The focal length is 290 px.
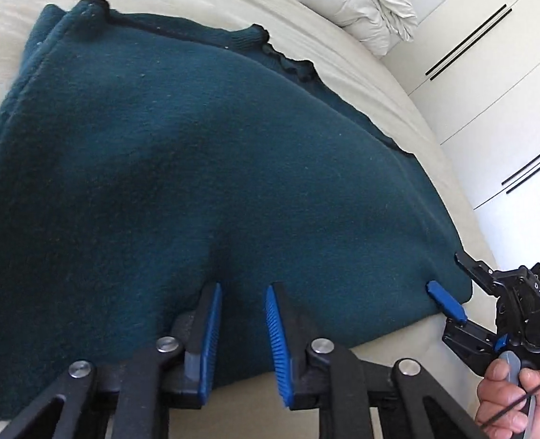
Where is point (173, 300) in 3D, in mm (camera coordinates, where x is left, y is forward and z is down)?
(35, 100, 30)

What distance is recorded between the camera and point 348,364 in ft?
0.229

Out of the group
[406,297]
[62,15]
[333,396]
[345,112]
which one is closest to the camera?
[333,396]

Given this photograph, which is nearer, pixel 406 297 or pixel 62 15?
pixel 62 15

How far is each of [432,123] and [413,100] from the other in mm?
253

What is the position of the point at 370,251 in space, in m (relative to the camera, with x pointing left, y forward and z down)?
(-0.070, 0.194, 0.022)

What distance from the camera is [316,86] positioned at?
1.022 feet

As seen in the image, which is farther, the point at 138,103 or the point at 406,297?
the point at 406,297

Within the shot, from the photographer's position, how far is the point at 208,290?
10.5cm

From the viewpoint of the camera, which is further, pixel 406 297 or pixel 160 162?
pixel 406 297

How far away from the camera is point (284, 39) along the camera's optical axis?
15.06 inches

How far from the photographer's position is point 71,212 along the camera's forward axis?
84mm

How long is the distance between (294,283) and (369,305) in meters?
0.060

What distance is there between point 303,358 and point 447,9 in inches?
102.96

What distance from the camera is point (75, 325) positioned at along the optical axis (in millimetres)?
74

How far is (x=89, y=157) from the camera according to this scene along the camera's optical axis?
9.4 centimetres

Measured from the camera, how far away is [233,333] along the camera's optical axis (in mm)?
112

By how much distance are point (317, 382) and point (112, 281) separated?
0.240ft

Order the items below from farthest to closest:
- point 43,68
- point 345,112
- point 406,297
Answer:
point 345,112 > point 406,297 > point 43,68

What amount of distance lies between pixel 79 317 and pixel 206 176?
8.2cm

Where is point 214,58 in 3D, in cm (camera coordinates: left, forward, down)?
(3.7, 18.0, -11.3)

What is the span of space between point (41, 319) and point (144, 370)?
0.039m

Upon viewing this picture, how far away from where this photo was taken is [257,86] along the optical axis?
18.7cm
